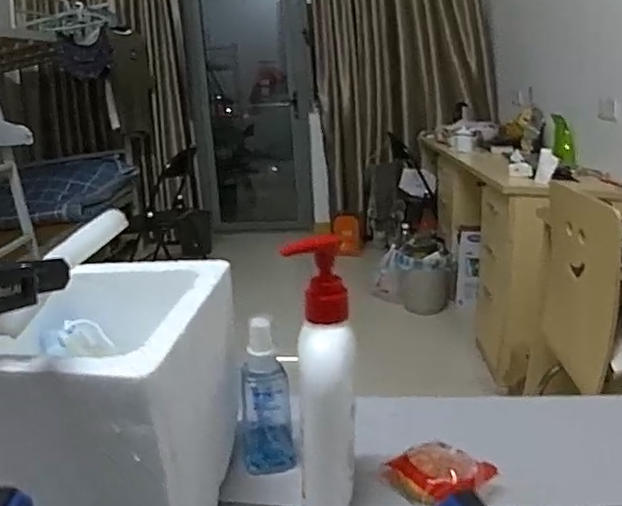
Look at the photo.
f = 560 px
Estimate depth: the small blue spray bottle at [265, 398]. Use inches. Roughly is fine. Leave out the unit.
16
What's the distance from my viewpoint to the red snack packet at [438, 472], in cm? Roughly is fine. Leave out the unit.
38
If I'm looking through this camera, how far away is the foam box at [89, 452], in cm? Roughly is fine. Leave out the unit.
27
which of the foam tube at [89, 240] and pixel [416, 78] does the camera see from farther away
pixel [416, 78]
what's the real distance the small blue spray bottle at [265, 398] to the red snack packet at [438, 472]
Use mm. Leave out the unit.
142
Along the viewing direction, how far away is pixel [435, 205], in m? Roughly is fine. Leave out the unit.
3.11
